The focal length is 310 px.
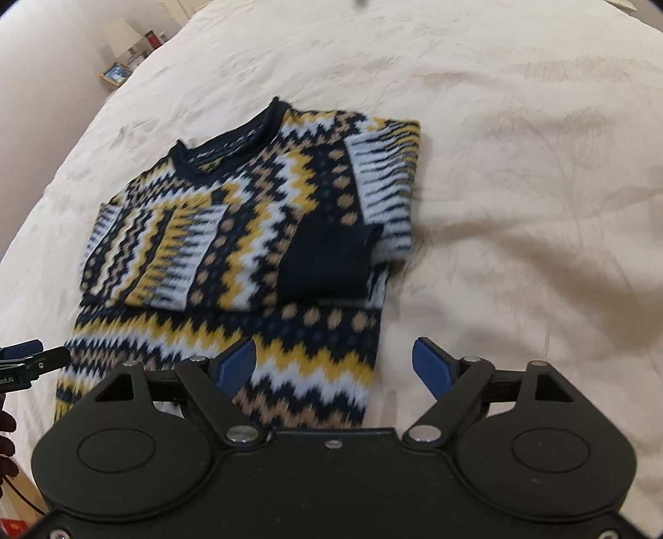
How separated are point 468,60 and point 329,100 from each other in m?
0.163

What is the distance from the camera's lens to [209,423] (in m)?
0.060

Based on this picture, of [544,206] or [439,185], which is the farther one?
[439,185]

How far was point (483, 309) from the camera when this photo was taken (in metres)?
0.161

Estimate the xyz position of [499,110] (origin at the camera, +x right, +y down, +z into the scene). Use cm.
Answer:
(13.5, -13.9, 20.2)

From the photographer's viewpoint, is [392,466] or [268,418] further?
[268,418]

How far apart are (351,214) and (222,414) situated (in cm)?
16.8

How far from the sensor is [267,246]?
211 millimetres

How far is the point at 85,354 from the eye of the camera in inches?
9.32

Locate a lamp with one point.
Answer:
[120, 37]

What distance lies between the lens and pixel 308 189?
0.754 feet

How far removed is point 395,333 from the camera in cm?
17.5

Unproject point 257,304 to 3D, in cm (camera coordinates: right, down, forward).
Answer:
(-5.2, 1.8, 19.7)

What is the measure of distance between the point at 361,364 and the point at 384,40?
40.5cm

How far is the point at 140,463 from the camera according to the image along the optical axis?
41 mm

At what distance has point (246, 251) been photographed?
0.215 meters

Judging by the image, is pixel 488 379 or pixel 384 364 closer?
pixel 488 379

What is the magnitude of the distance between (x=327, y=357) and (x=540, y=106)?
0.830 feet

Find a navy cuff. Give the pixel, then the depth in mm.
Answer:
(327,257), 195 mm
